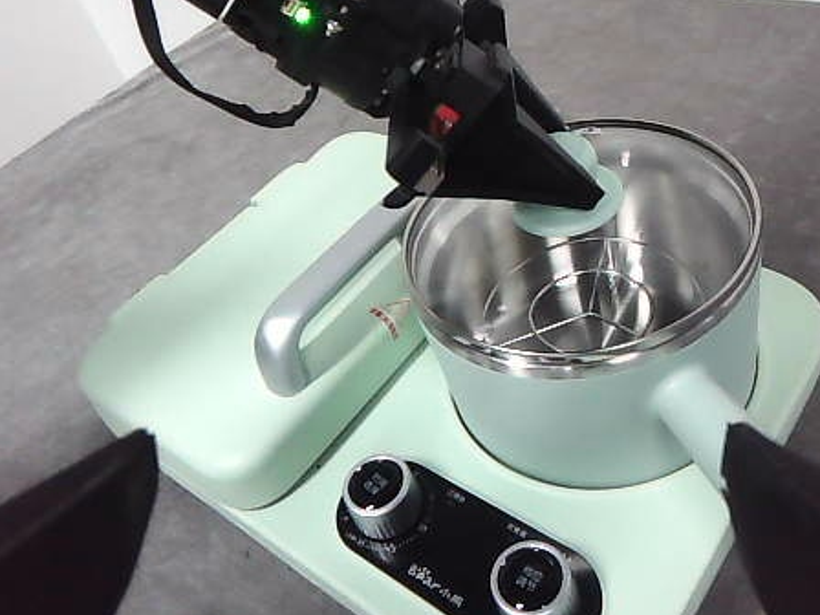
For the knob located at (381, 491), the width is 3.2 cm.
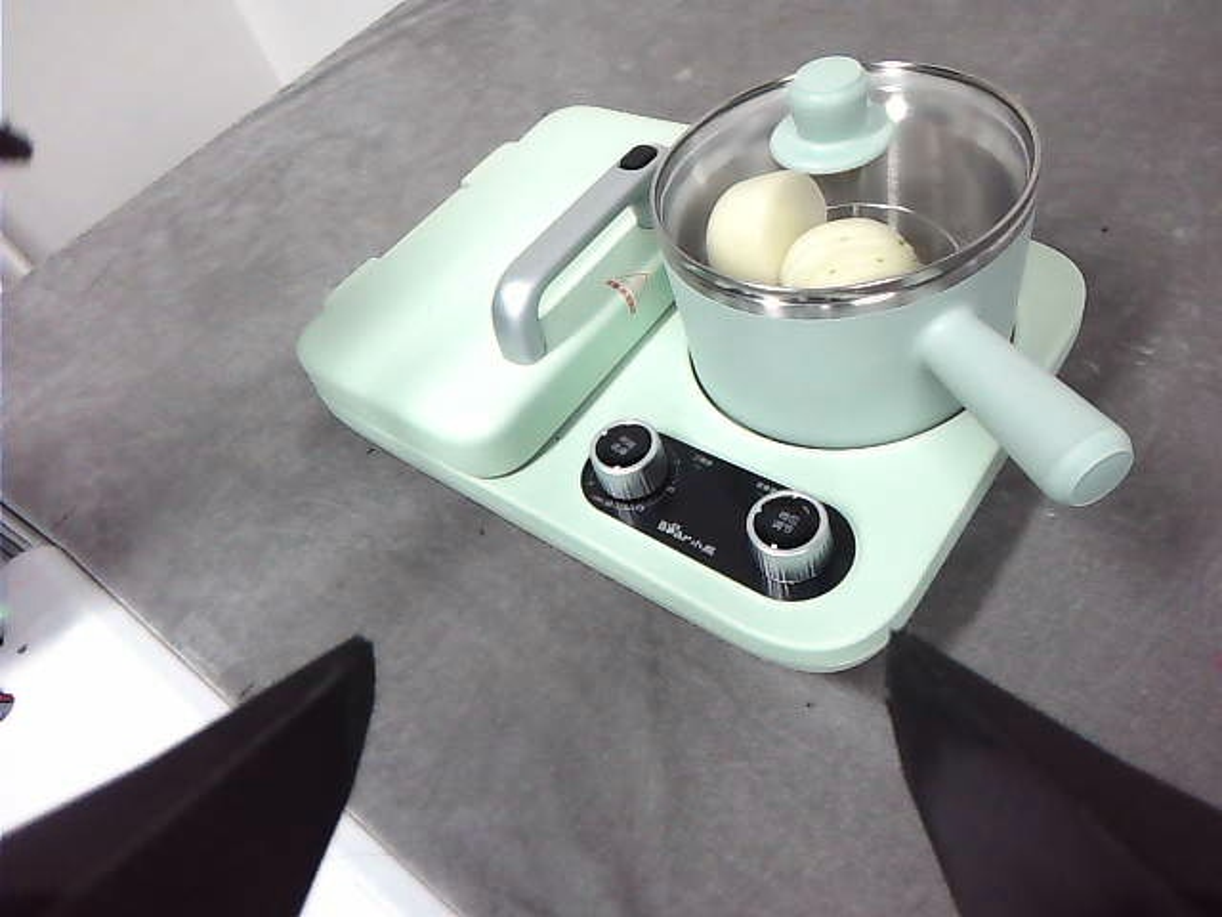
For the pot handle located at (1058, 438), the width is 2.7 cm.
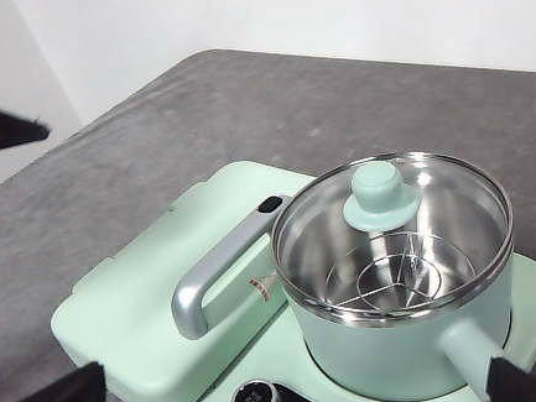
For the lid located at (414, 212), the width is 10.2 cm.
